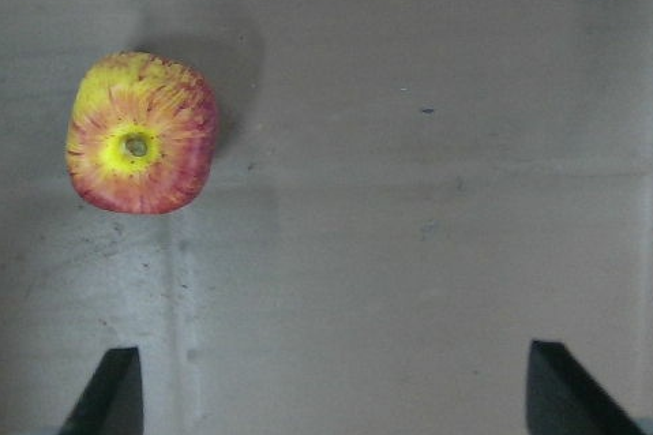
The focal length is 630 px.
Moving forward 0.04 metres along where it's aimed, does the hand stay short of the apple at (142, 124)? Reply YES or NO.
YES
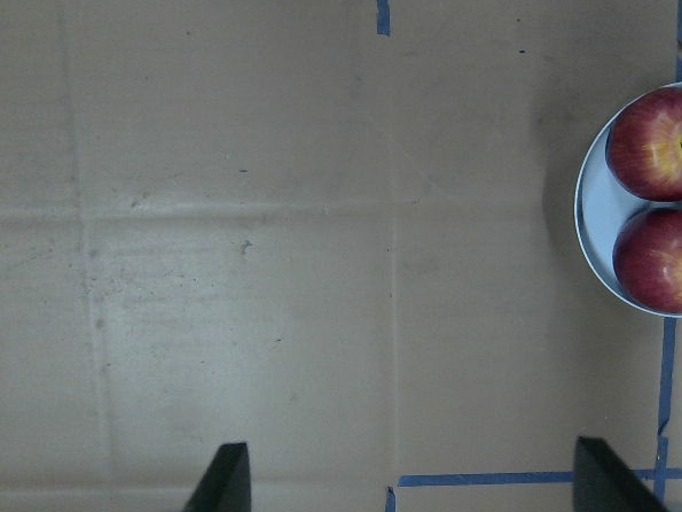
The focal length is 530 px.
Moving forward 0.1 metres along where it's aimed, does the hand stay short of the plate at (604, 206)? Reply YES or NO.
YES
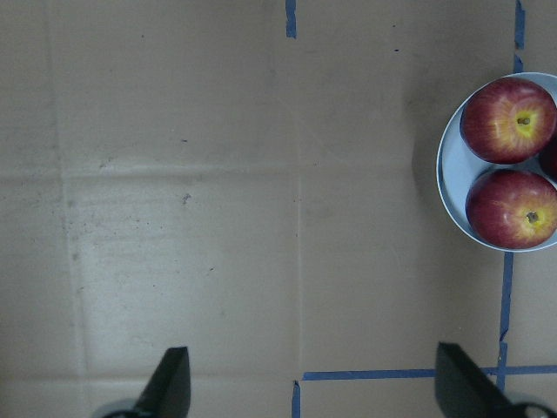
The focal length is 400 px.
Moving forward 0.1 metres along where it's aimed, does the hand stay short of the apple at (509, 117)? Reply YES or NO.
YES
